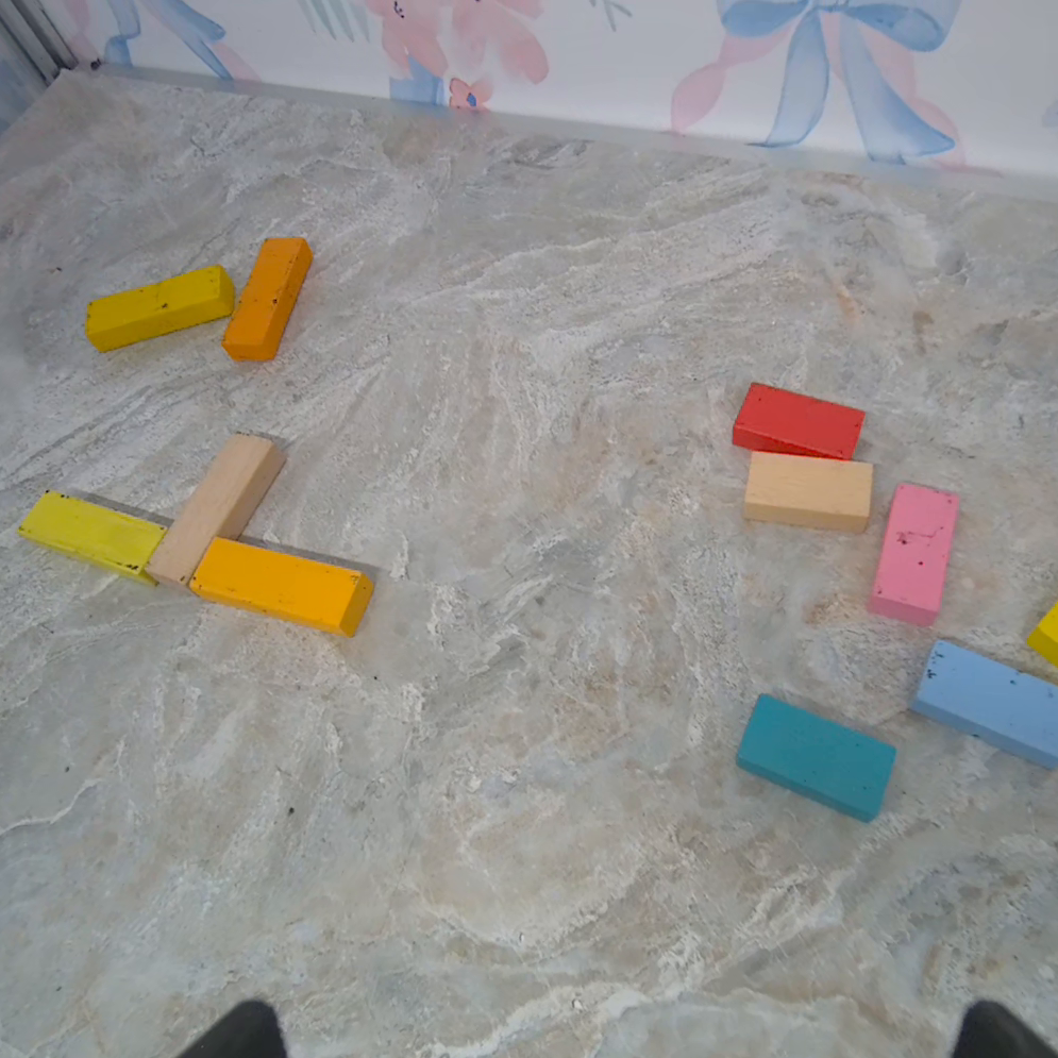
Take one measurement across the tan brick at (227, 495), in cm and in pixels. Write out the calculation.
Real span ~ 8.8 cm
Opposite edges: (172, 581), (266, 437)
Span in pixels = sqrt((266 - 172)**2 + (581 - 437)**2) = 172 px
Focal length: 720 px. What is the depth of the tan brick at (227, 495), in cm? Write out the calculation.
Distance from the camera = focal length * real span / span in pixels = 720 * 8.8 / 172 = 36.8 cm
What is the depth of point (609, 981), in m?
0.285
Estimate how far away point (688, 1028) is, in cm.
27.6
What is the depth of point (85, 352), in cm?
46.7
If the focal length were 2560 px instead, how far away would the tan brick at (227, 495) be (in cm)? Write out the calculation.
Distance from the camera = focal length * real span / span in pixels = 2560 * 8.8 / 172 = 131.0 cm
